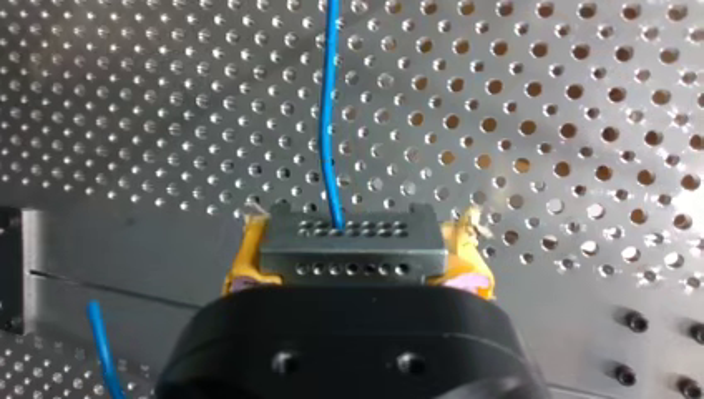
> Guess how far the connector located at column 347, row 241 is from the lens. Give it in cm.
11.4
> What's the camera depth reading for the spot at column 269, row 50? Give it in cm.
30.5
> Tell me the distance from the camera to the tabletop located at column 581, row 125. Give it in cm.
25.9
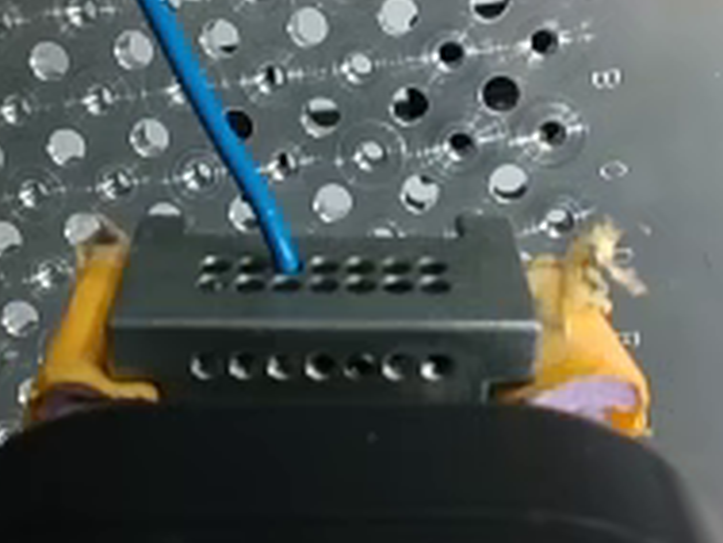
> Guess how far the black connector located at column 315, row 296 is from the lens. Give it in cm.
11.9
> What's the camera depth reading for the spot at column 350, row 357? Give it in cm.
11.6
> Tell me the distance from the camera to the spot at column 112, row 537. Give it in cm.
7.8
